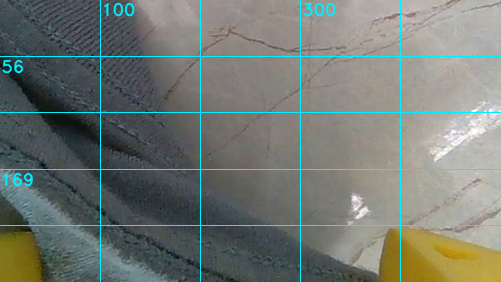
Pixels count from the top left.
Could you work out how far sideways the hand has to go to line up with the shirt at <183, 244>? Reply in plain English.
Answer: Roughly 0.5 cm to the left for the shirt at <183, 244>.
